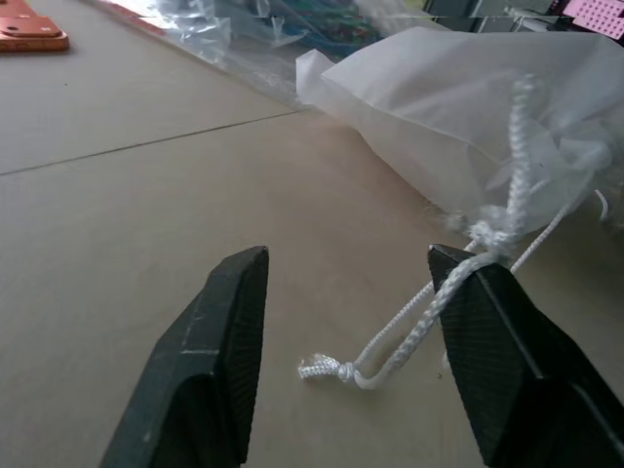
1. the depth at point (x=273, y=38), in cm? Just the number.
36.9
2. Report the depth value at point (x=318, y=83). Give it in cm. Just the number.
28.0
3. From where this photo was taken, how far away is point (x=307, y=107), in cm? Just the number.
32.2
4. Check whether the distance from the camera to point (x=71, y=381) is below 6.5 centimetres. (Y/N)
N
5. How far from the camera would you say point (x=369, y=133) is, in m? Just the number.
0.254
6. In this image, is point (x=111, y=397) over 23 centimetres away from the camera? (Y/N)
N
